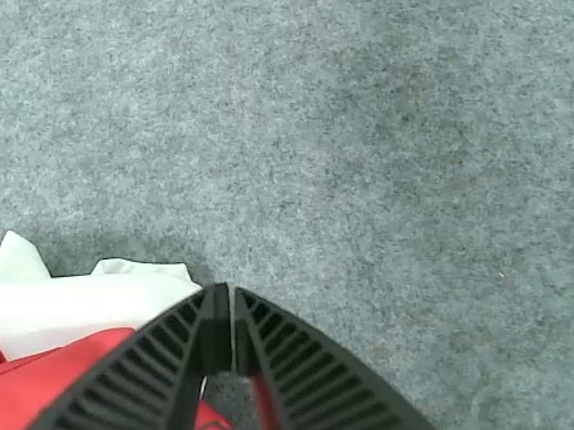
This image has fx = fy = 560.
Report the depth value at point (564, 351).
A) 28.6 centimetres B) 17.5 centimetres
A
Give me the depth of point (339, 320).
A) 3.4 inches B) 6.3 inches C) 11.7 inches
C
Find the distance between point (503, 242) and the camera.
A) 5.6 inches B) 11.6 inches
B
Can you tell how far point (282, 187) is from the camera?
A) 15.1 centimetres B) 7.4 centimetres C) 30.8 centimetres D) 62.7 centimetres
C
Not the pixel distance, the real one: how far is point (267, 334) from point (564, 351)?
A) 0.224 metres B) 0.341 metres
A
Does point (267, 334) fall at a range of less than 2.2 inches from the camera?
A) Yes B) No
B
